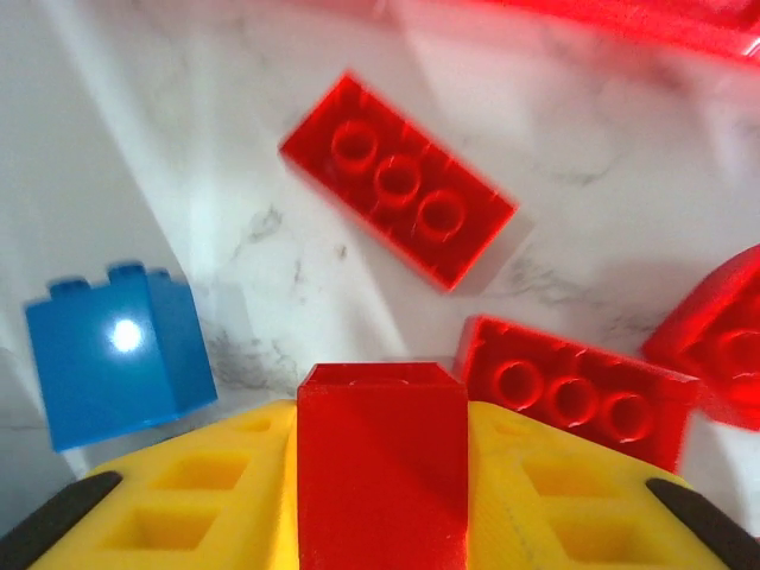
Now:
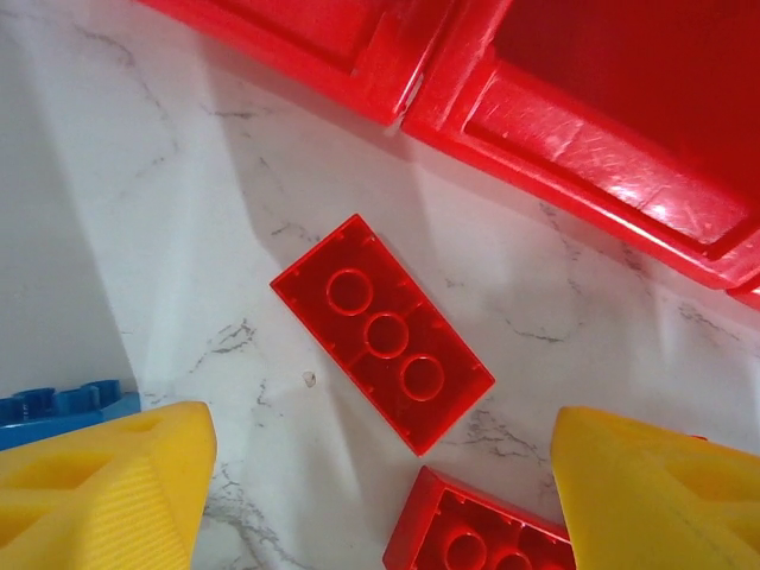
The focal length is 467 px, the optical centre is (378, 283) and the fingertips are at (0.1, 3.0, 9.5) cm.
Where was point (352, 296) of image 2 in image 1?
[359, 148]
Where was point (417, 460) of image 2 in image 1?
[453, 301]
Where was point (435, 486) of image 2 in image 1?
[474, 321]
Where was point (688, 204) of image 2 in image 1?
out of view
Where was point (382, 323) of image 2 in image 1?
[392, 169]
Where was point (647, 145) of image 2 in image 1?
out of view
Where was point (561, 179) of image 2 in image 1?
out of view
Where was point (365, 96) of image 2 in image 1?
out of view
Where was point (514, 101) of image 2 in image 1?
out of view
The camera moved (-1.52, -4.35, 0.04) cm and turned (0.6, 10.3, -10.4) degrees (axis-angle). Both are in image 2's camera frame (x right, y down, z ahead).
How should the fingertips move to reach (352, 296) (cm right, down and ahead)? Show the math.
Same point in image 1: (359, 148)
Lens distortion: small
Corrected for the turn = (359, 148) rotated by (-0.6, -10.3, 10.4) degrees = (299, 142)
Disparity in y = 142 - 296 = -154 px
Pixels from centre = 142 - 283 = -141 px
Depth = (focal length * move down - pixels from centre * move ahead) / disparity = (467 * (-4.35) - (-141) * 0.04) / (-154) = (-2031.45 - (-5.64)) / (-154) = -2025.81 / (-154) = 13.2 cm
Right of the camera = (x - centre x) * depth / focal length = (352 - 378) * 13.2 / 467 = -0.7 cm
Down from the camera = (y - centre y) * depth / focal length = (296 - 283) * 13.2 / 467 = 0.4 cm
Offset = (right, down, depth) - fingertips = (-0.7, 0.4, 13.2) - (0.1, 3.0, 9.5) = (-0.8, -2.6, 3.7) cm
Between the fingers? no
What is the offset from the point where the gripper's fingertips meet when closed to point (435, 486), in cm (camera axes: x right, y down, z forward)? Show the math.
Same point in image 1: (474, 321)
Lens distortion: small
Corrected for the turn = (474, 321) rotated by (-0.6, -10.3, 10.4) degrees = (381, 334)
Disparity in y = 334 - 486 = -152 px
Pixels from centre = 334 - 283 = 51 px
Depth = (focal length * move down - pixels from centre * move ahead) / disparity = (467 * (-4.35) - 51 * 0.04) / (-152) = (-2031.45 - 2.04) / (-152) = -2033.49 / (-152) = 13.4 cm
Right of the camera = (x - centre x) * depth / focal length = (435 - 378) * 13.4 / 467 = 1.6 cm
Down from the camera = (y - centre y) * depth / focal length = (486 - 283) * 13.4 / 467 = 5.8 cm
Offset = (right, down, depth) - fingertips = (1.6, 5.8, 13.4) - (0.1, 3.0, 9.5) = (1.5, 2.8, 3.9) cm
Between the fingers? no
